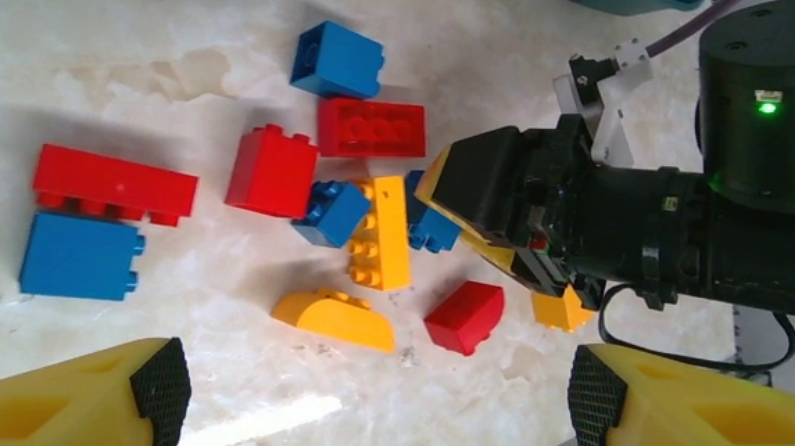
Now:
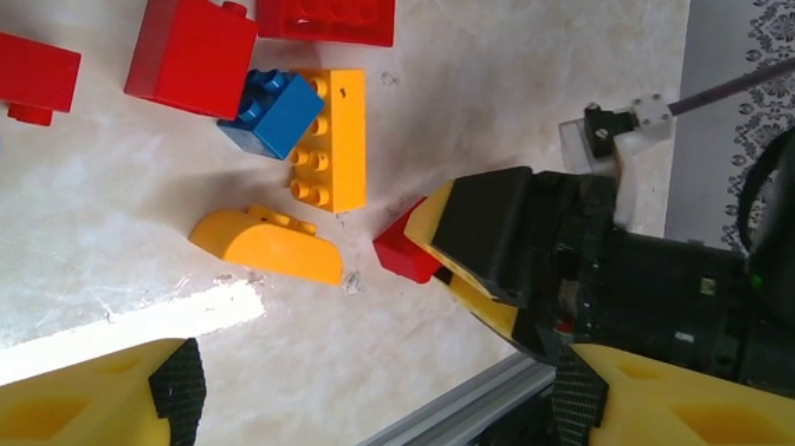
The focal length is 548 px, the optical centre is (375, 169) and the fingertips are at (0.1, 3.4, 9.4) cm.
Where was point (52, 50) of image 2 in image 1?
[178, 175]
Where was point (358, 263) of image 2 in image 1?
[412, 339]
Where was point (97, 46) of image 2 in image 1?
[207, 171]
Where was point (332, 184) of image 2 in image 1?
[381, 267]
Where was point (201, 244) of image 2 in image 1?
[280, 317]
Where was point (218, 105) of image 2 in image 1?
[290, 208]
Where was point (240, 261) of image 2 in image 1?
[309, 328]
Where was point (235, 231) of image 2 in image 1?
[305, 305]
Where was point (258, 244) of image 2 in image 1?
[323, 315]
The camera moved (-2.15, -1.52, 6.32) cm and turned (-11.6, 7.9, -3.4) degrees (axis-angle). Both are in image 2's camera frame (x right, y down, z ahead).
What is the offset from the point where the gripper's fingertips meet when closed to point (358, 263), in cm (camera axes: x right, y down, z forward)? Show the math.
Same point in image 1: (412, 339)
Lens distortion: small
Corrected for the turn = (412, 339) rotated by (11.6, -7.9, 3.4) degrees = (330, 223)
Parallax in y = 223 − 263 = -40 px
Pixels from centre = 223 − 169 = 54 px
Depth = (focal length × move down − pixels from centre × move ahead) / parallax = (548 × (-1.52) − 54 × 6.32) / (-40) = (-832.96 − 341.28) / (-40) = -1174.24 / (-40) = 29.4 cm
Right of the camera = (x − centre x) × depth / focal length = (358 − 375) × 29.4 / 548 = -0.9 cm
Down from the camera = (y − centre y) × depth / focal length = (263 − 169) × 29.4 / 548 = 5.0 cm
From the fingertips = (right, down, depth) − fingertips = (-0.9, 5.0, 29.4) − (0.1, 3.4, 9.4) = (-1.0, 1.6, 20.0) cm
Between the fingers? no
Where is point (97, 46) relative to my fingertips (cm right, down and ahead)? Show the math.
Same point in image 1: (207, 171)
Lens distortion: small
Corrected for the turn = (207, 171) rotated by (11.6, -7.9, 3.4) degrees = (119, 42)
Parallax in x = 119 − 97 = 22 px
Pixels from centre = 119 − 375 = -256 px
Depth = (focal length × move right − pixels from centre × move ahead) / parallax = (548 × (-2.15) − (-256) × 6.32) / 22 = (-1178.2 − (-1617.92)) / 22 = 439.72 / 22 = 20.0 cm
Right of the camera = (x − centre x) × depth / focal length = (97 − 375) × 20.0 / 548 = -10.1 cm
Down from the camera = (y − centre y) × depth / focal length = (46 − 169) × 20.0 / 548 = -4.5 cm
From the fingertips = (right, down, depth) − fingertips = (-10.1, -4.5, 20.0) − (0.1, 3.4, 9.4) = (-10.2, -7.9, 10.6) cm
Between the fingers? no
